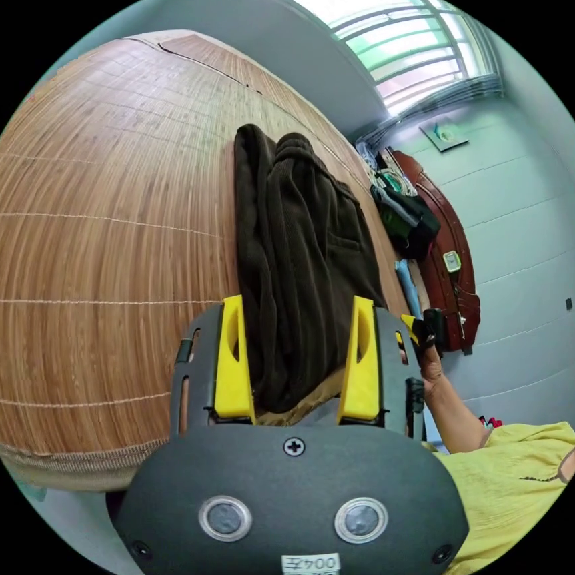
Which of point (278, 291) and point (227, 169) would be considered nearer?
point (278, 291)

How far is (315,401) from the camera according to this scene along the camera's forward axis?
211 mm

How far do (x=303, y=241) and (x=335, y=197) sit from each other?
0.119 m

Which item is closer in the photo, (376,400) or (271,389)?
(376,400)

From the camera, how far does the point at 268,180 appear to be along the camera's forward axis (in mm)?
214

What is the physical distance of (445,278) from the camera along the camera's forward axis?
1.267 metres

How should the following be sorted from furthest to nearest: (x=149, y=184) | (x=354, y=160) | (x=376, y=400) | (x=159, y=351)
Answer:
(x=354, y=160) > (x=149, y=184) > (x=159, y=351) > (x=376, y=400)

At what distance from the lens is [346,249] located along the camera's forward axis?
0.971ft

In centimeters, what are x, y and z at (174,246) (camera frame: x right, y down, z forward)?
(-9.8, -3.7, 14.5)

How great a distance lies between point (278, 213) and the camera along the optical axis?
194 mm

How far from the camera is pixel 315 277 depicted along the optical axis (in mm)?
196

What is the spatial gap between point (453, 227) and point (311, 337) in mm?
1964

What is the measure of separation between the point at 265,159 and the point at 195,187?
105mm

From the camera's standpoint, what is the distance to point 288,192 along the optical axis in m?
0.205

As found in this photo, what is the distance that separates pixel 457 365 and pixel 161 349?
205.6 centimetres

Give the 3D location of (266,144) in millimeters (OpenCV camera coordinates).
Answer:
(-32, -209, 232)

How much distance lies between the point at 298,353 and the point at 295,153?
245mm

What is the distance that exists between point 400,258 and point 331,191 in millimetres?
1172

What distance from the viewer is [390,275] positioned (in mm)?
731

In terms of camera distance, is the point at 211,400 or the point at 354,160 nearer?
the point at 211,400

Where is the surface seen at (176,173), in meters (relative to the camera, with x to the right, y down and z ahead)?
(-0.120, -0.124, 0.164)

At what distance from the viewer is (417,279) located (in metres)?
1.318

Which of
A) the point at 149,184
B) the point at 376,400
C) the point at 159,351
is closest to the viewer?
the point at 376,400
